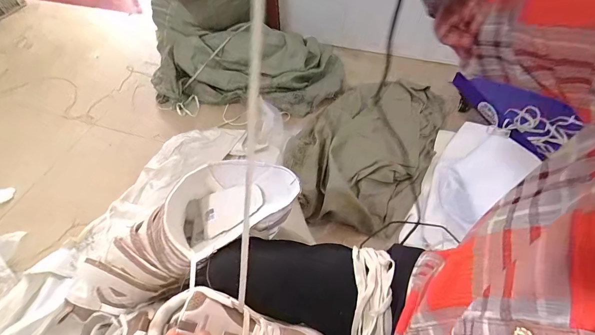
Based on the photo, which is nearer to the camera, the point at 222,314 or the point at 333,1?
the point at 222,314

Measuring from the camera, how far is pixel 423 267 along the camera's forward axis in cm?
40.5

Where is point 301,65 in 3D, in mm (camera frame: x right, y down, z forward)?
(14, -384, 1166)

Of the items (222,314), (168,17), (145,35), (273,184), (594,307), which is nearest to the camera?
(594,307)

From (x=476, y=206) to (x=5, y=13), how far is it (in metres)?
2.443

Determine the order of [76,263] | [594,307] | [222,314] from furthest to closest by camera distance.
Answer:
1. [76,263]
2. [222,314]
3. [594,307]

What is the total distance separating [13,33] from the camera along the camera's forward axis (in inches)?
66.18

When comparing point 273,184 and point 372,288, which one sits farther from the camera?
point 273,184

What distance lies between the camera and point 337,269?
47.7cm

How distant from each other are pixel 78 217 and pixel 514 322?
1273 mm

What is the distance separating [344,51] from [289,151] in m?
0.683

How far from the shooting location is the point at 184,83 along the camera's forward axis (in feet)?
4.015

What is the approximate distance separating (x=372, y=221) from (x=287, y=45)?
0.701 metres

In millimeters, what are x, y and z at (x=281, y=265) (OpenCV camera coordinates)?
(-24, 151, 477)

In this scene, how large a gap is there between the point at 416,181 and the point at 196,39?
974 millimetres

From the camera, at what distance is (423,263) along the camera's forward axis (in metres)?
0.413

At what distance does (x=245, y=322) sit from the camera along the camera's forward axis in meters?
0.412

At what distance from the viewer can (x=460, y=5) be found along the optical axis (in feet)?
0.900

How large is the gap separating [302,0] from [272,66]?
0.445 metres

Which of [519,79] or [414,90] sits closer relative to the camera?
[519,79]

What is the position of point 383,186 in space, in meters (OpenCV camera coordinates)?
(0.258, 0.058, 0.933)

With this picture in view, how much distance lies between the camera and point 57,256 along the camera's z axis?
31.65 inches

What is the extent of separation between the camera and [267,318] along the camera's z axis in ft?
1.501
